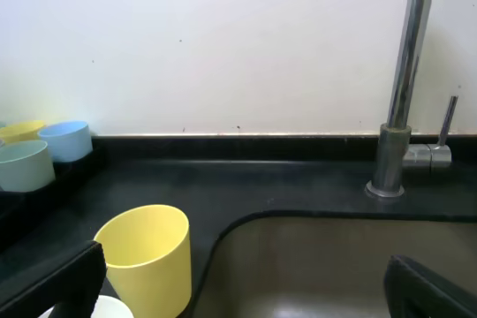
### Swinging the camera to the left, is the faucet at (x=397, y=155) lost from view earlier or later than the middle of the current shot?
earlier

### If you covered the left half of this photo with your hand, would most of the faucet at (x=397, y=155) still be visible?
yes

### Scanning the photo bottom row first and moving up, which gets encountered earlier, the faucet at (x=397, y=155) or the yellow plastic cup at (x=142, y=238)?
the yellow plastic cup

